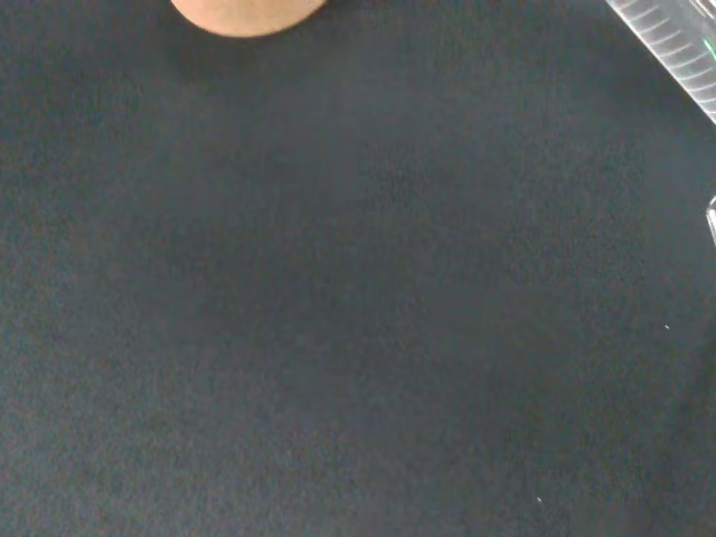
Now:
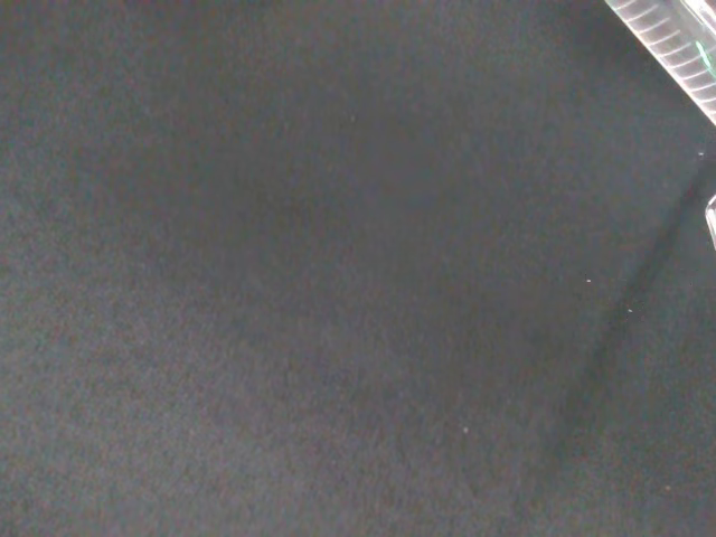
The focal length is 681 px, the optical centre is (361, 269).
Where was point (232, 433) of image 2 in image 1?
[279, 505]
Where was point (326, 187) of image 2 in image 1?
[374, 241]
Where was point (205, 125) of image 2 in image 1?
[254, 188]
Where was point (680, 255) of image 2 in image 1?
out of view
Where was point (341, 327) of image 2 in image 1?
[394, 385]
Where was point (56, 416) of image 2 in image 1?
[98, 488]
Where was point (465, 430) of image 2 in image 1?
[539, 500]
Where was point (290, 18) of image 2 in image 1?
[336, 84]
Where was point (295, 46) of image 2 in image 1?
[342, 109]
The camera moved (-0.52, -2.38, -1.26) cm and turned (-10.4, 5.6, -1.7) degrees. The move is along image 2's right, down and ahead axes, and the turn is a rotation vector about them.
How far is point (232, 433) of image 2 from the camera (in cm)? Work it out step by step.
In image 1: (279, 505)
Lens distortion: small
Corrected for the turn = (279, 505) rotated by (10.4, -5.6, 1.7) degrees = (210, 373)
Disparity in y = 373 - 433 = -60 px
Pixels from centre = 373 - 269 = 104 px
Depth = (focal length * move down - pixels from centre * move ahead) / disparity = (681 * (-2.38) - 104 * (-1.26)) / (-60) = (-1620.78 - (-131.04)) / (-60) = -1489.74 / (-60) = 24.8 cm
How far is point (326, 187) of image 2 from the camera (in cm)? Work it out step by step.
In image 1: (374, 241)
Lens distortion: small
Corrected for the turn = (374, 241) rotated by (10.4, -5.6, 1.7) degrees = (309, 114)
Disparity in y = 114 - 187 = -73 px
Pixels from centre = 114 - 269 = -155 px
Depth = (focal length * move down - pixels from centre * move ahead) / disparity = (681 * (-2.38) - (-155) * (-1.26)) / (-73) = (-1620.78 - 195.3) / (-73) = -1816.08 / (-73) = 24.9 cm
